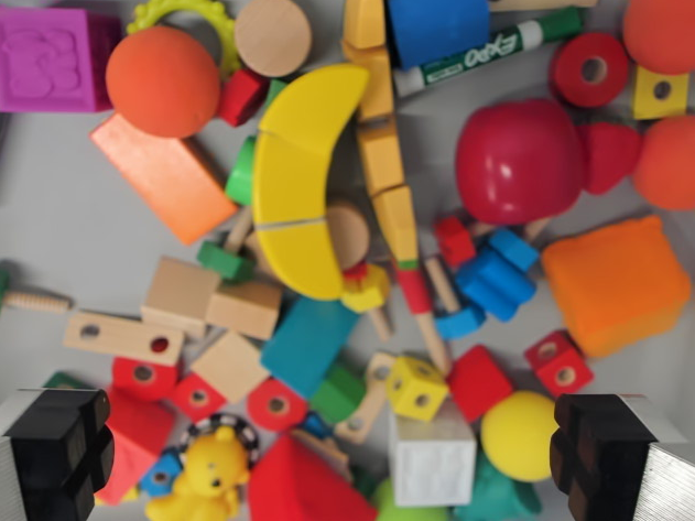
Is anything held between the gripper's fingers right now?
No, the gripper's fingers are open with nothing held between them.

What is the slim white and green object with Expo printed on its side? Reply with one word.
Marker

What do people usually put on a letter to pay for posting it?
A postage stamp

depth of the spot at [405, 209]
337 millimetres

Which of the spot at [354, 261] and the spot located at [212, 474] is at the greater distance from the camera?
the spot located at [212, 474]

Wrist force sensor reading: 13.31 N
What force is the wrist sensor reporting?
The wrist sensor is reporting a force of 13.31 N.

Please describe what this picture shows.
A jumble of colourful toys, including wooden blocks, balls and pretend fruit, is scattered over a grey surface.

